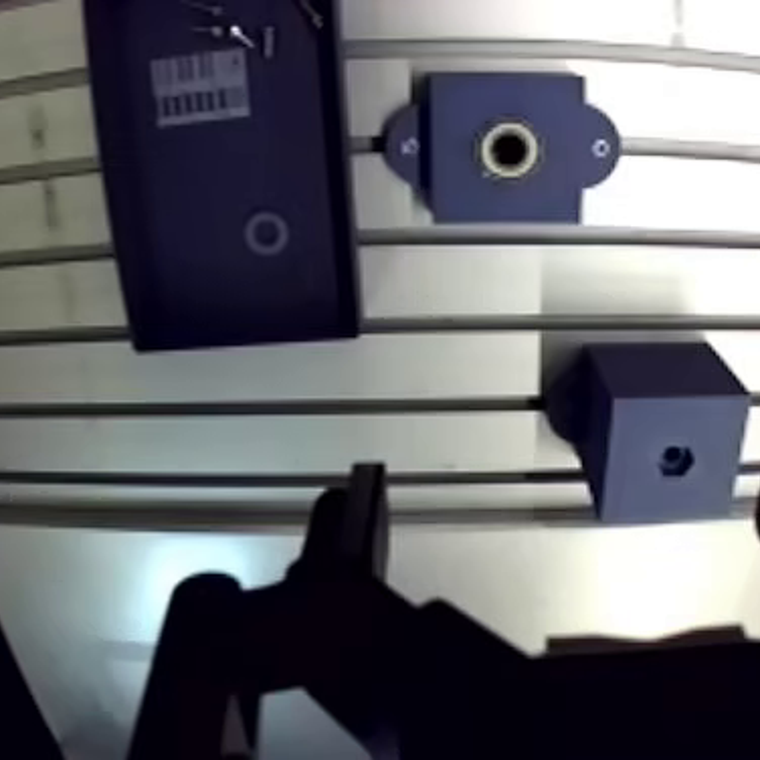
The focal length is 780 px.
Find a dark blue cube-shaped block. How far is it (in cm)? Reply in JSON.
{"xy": [663, 429], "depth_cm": 37.9}
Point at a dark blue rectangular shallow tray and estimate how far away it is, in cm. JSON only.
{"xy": [225, 170], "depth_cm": 38.0}
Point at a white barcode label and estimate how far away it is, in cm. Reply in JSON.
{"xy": [199, 85], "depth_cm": 35.9}
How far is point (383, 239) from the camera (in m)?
0.411
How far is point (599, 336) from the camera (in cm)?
43.3
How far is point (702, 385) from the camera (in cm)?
38.3
